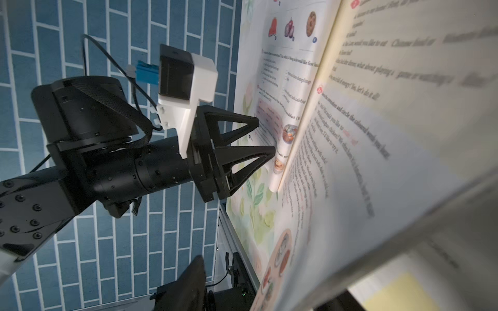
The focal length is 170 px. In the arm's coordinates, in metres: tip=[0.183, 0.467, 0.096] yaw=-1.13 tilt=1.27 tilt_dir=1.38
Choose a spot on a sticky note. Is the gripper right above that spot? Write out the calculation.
Sticky note: at (399, 293)
Going straight down, the gripper lands at: (358, 243)
Gap right in the image ≈ 0.023 m
Gap up in the image ≈ -0.020 m
Image right, in the arm's axes = (cos(yaw), sin(yaw)) = (cos(-1.13), sin(-1.13)) = (0.427, -0.904)
Image up, in the arm's axes = (-sin(yaw), cos(yaw)) = (0.904, 0.427)
Move = gap right × image right + gap up × image up = 0.023 × (0.427, -0.904) + (-0.020) × (0.904, 0.427) = (-0.008, -0.029) m
Target = tip + move = (0.183, 0.467) + (-0.008, -0.029) = (0.175, 0.438) m
Distance to move = √((-0.008)² + (-0.029)²) = 0.030 m
Lined up (within 0.02 m)? 0.030 ≥ 0.02, so no
